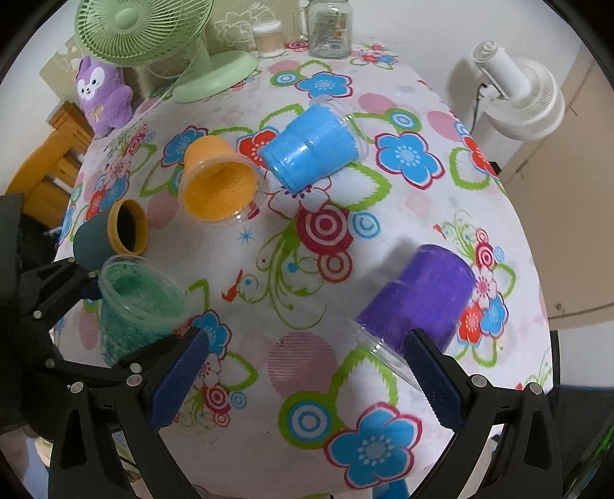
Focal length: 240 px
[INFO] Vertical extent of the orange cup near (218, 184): 7.2 cm
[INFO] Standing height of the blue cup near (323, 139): 6.9 cm
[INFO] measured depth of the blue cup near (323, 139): 17.4 cm
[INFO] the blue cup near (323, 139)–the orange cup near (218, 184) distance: 11.2 cm
